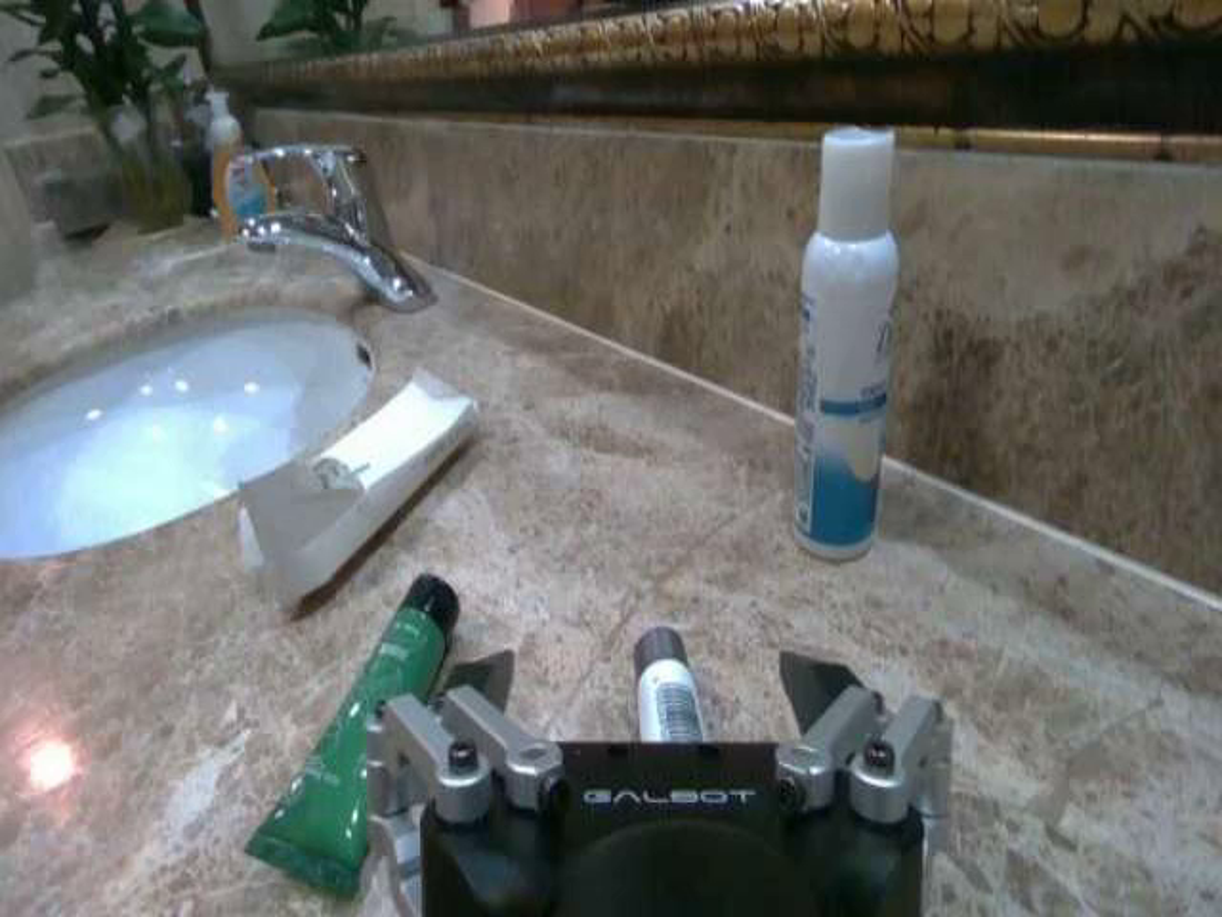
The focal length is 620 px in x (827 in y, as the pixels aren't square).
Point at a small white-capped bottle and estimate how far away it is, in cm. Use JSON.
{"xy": [842, 344], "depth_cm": 25.5}
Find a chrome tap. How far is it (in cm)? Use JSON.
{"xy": [342, 224], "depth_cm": 62.4}
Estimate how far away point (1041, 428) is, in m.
0.279
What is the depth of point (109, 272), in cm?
91.2
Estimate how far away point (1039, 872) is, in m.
0.185
